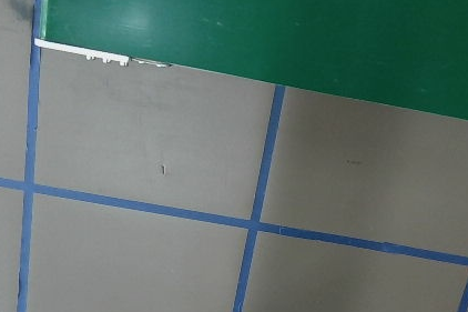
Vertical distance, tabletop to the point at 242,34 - 0.071 meters
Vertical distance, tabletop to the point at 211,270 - 0.000 meters
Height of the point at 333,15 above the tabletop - 0.069 meters
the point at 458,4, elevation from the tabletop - 0.067 meters
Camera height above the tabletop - 0.498 meters
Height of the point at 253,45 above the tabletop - 0.071 meters
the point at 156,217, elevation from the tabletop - 0.000 meters
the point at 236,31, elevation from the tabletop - 0.070 meters
